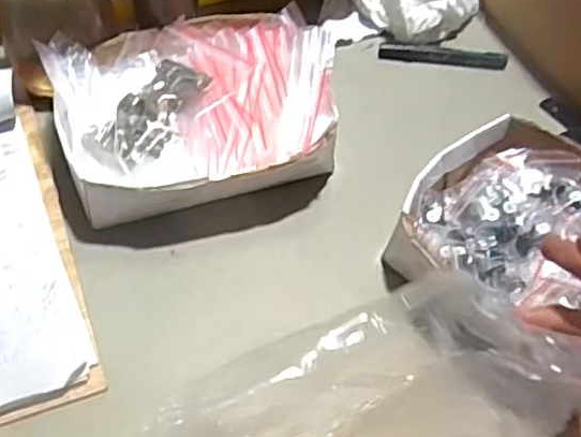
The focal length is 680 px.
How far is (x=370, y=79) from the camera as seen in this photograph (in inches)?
27.96

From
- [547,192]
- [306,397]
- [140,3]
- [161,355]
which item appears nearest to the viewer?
[306,397]

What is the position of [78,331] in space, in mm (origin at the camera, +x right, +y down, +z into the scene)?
(-166, 88, 513)

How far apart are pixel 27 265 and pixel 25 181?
87 mm

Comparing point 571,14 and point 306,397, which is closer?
point 306,397

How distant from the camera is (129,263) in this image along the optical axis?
560mm

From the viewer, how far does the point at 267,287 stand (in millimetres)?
566

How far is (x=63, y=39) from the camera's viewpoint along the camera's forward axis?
23.32 inches

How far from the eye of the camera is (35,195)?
57.6 cm

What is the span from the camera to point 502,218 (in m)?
0.57

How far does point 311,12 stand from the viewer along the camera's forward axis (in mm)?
779

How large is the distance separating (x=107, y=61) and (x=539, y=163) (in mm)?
403

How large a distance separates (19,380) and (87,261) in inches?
4.46

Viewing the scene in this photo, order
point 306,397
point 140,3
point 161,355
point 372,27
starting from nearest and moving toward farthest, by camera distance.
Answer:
point 306,397 → point 161,355 → point 140,3 → point 372,27

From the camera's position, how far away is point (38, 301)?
52.3 cm

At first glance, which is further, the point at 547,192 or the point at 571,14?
the point at 571,14

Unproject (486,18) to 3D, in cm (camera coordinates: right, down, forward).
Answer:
(21.7, -22.4, 78.9)

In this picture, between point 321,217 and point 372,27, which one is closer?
point 321,217

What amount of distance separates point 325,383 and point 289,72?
286 millimetres

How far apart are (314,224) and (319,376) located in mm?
211

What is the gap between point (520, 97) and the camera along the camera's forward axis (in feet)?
2.34

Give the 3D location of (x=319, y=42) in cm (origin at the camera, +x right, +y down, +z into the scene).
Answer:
(2.4, -15.2, 59.3)

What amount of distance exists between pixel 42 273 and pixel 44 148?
0.14 metres
